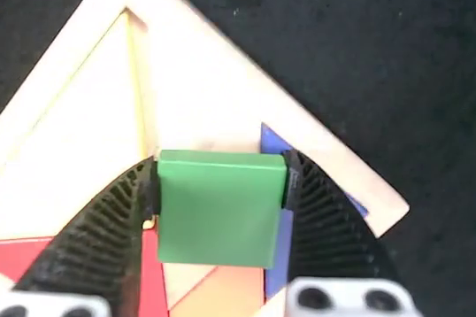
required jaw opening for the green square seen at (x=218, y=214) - 0.037 meters
